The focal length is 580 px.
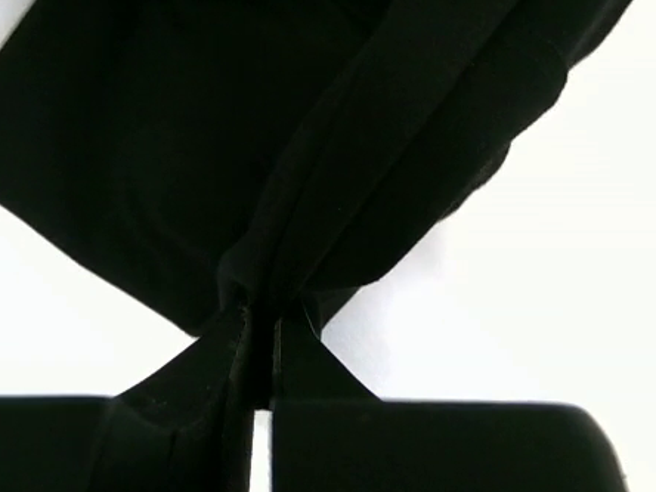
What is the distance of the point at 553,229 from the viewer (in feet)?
0.987

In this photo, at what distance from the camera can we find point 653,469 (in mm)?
362

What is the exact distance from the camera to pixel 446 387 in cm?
31.7

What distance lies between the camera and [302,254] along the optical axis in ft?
0.472

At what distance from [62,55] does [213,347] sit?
18.7 centimetres

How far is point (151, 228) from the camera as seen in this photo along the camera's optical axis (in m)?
0.254

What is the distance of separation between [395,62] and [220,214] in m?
0.132

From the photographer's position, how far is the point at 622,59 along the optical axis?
281 millimetres

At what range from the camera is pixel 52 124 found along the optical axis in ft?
0.774

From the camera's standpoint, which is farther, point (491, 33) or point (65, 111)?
point (65, 111)

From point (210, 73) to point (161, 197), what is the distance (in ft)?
0.190

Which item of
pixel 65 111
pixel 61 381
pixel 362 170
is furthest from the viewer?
pixel 61 381

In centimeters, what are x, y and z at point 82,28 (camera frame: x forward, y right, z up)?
(22.9, -10.2, 9.0)

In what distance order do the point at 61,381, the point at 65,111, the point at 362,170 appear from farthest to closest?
the point at 61,381, the point at 65,111, the point at 362,170

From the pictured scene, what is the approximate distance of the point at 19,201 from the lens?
243 mm

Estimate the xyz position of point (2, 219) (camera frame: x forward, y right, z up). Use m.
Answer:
(0.247, -0.144, 0.012)

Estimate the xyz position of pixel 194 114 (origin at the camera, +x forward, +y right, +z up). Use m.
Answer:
(0.245, -0.058, 0.057)

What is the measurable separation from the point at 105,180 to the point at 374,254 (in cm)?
14.3

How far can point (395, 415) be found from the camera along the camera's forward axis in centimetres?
3.4

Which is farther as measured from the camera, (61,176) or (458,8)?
(61,176)

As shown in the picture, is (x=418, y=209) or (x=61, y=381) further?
(x=61, y=381)

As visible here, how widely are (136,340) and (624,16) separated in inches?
10.91

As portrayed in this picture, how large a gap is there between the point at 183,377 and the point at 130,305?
0.198 m
